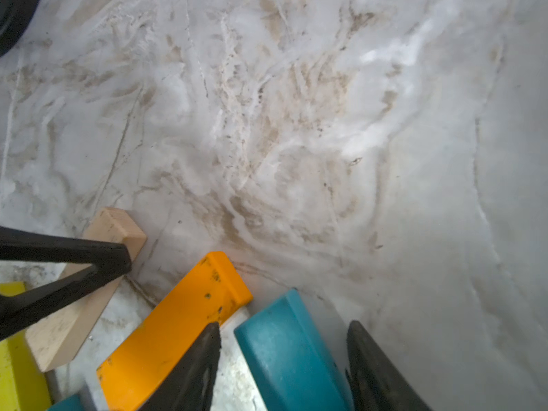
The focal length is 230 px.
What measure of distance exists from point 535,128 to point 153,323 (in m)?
0.18

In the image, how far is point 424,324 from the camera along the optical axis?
88 millimetres

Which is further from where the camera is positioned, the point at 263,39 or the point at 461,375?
the point at 263,39

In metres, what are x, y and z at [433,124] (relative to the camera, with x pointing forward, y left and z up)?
(0.097, -0.070, 0.033)

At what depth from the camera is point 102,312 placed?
5.76 inches

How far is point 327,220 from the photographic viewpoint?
4.22 inches

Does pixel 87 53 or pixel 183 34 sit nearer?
pixel 183 34

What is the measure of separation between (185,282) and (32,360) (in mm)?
130

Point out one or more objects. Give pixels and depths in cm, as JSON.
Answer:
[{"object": "teal block", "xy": [287, 355], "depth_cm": 9.1}, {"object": "pale wood block", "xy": [77, 320], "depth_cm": 13.3}]

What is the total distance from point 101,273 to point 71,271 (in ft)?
0.10

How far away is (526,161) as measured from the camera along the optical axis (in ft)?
0.28

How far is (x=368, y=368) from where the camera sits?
7.2cm

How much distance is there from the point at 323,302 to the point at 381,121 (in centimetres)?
8.2

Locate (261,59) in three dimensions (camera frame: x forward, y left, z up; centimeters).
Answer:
(13.4, 0.7, 7.9)

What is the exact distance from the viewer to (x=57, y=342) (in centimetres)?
13.4

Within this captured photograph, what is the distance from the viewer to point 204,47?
151 mm

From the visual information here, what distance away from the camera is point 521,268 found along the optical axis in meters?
0.08

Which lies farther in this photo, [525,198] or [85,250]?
[85,250]
